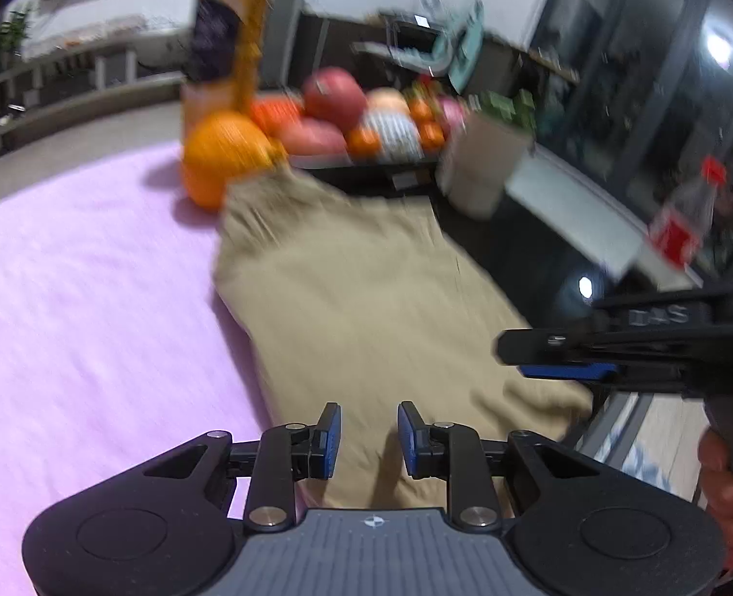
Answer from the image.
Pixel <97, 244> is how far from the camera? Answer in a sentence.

That's 25.7 centimeters.

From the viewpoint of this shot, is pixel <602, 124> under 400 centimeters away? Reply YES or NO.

YES

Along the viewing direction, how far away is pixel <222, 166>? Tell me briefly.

About 27.4 centimeters from the camera.

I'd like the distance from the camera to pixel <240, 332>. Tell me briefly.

23.1 centimeters from the camera.

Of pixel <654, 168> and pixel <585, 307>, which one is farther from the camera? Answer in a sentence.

Pixel <654, 168>, it's more distant.

